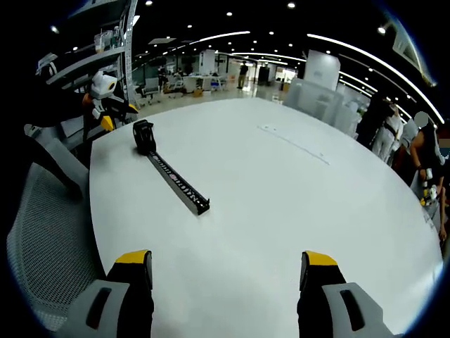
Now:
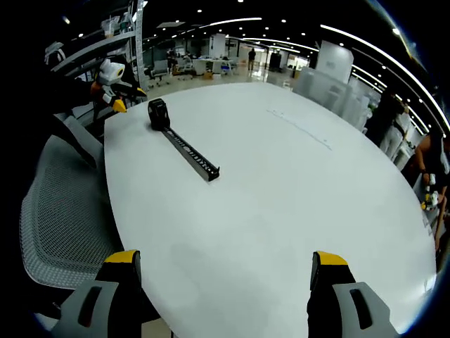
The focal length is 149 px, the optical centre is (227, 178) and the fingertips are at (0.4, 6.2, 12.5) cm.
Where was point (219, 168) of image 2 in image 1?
[208, 200]
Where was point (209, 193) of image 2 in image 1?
[199, 228]
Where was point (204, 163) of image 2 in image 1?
[192, 194]
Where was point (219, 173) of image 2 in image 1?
[209, 205]
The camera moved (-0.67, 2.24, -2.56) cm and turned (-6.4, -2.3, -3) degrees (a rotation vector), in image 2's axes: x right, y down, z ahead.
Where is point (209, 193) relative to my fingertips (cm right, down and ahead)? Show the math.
In image 1: (199, 228)
Lens distortion: too large to triangulate
Estimated depth ≈ 24.7 cm
Right of the camera ≈ -3.1 cm
Down from the camera ≈ 2.6 cm
Offset = (right, down, depth) - fingertips = (-3.1, 2.6, 24.7) - (0.4, 6.2, 12.5) = (-3.5, -3.6, 12.2) cm
Is that point where the fingertips would close? no
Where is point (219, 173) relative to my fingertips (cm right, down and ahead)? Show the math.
In image 1: (209, 205)
Lens distortion: too large to triangulate
Estimated depth ≈ 27.1 cm
Right of the camera = (x - centre x) * depth / focal length = (219 - 227) * 27.1 / 149 = -1.5 cm
Down from the camera = (y - centre y) * depth / focal length = (173 - 178) * 27.1 / 149 = -0.9 cm
Offset = (right, down, depth) - fingertips = (-1.5, -0.9, 27.1) - (0.4, 6.2, 12.5) = (-1.9, -7.1, 14.6) cm
Is that point where the fingertips would close? no
